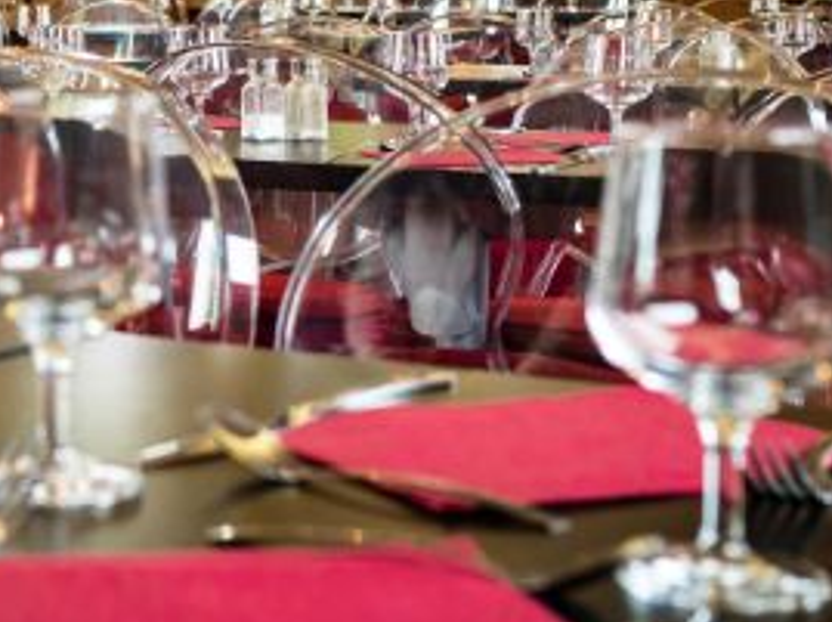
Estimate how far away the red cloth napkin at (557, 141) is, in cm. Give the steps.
Opposite edges: (491, 136), (607, 142)
Physical span across the view ~ 18.0 cm
Apparent span = sqrt((607 - 491)**2 + (142 - 136)**2) = 116 px
Focal length ~ 2150 px
Distance = focal length * physical span / apparent span = 2150 * 18.0 / 116 = 333.6 cm
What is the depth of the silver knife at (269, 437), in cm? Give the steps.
Opposite edges: (136, 459), (451, 391)
Physical span across the view ~ 19.0 cm
Apparent span = sqrt((451 - 136)**2 + (459 - 391)**2) = 322 px
Distance = focal length * physical span / apparent span = 2150 * 19.0 / 322 = 126.9 cm
